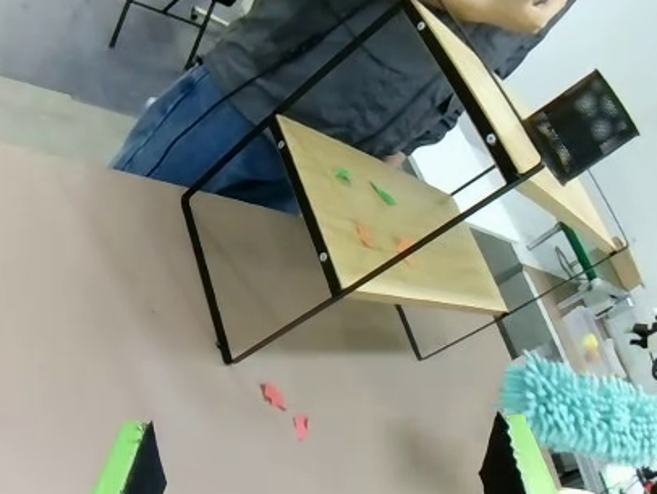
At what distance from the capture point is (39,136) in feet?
6.055

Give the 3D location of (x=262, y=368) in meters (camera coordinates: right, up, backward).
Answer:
(-0.072, -0.134, -0.631)

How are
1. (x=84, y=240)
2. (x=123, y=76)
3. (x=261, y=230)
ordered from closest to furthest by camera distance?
1. (x=84, y=240)
2. (x=261, y=230)
3. (x=123, y=76)

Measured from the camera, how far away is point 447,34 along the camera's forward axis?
1.703 ft

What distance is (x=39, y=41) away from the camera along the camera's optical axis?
211.1 centimetres

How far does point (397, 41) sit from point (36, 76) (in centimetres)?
180.3

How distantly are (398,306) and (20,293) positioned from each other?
61.0 cm

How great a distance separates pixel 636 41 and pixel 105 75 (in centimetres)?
244.1

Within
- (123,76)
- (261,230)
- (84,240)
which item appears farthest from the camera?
(123,76)

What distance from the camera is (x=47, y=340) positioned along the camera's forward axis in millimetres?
453

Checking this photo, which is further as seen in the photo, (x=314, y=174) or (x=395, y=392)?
(x=395, y=392)

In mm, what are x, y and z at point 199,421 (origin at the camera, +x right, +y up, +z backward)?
(-120, -165, -524)

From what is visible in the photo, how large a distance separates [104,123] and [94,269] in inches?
70.47

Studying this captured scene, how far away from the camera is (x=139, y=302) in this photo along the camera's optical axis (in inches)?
21.80

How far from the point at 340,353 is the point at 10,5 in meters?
2.243

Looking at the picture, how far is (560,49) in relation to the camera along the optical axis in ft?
8.146

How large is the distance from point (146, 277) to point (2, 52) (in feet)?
6.149

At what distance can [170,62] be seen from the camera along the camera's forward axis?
2.743 meters

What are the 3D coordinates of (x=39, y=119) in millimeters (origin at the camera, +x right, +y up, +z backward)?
(-1022, 475, -1884)

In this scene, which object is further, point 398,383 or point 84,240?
point 398,383

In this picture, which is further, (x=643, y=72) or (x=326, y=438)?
(x=643, y=72)

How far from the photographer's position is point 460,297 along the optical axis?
657mm

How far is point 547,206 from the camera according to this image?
1.616ft
